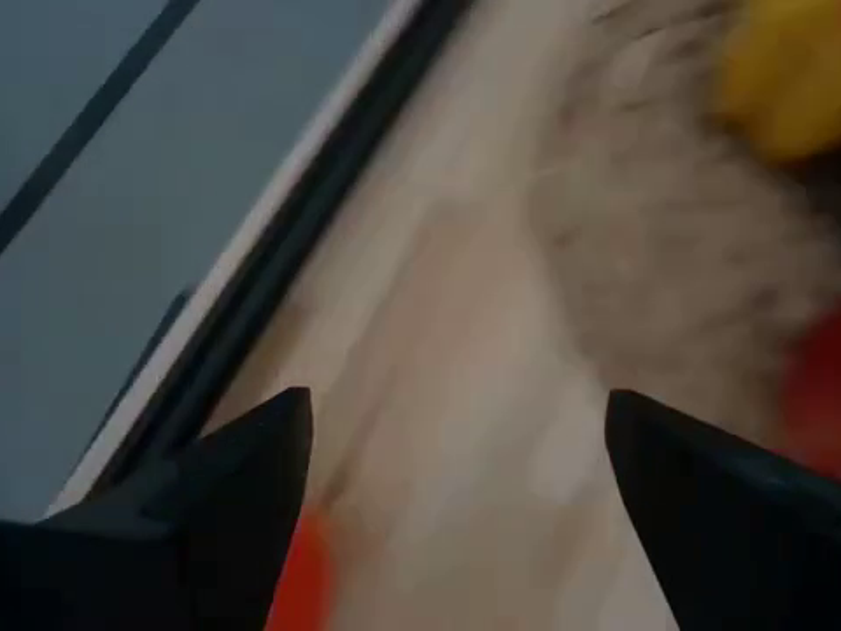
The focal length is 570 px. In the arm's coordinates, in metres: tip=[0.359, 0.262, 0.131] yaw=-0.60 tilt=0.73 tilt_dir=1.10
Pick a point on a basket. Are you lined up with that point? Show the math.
Basket: at (677, 228)
Spot straight below the gripper: (479, 487)
Gap right in the image ≈ 0.092 m
Gap up in the image ≈ 0.109 m
Image right, in the arm's axes = (cos(yaw), sin(yaw)) = (cos(-0.60), sin(-0.60)) = (0.825, -0.565)
Image up, in the arm's axes = (-sin(yaw), cos(yaw)) = (0.565, 0.825)
Move = gap right × image right + gap up × image up = 0.092 × (0.825, -0.565) + 0.109 × (0.565, 0.825) = (0.137, 0.038) m
Target = tip + move = (0.359, 0.262) + (0.137, 0.038) = (0.496, 0.300) m
Length of the move = √(0.137² + 0.038²) = 0.142 m
Lined up (within 0.02 m)? 0.142 ≥ 0.02, so no
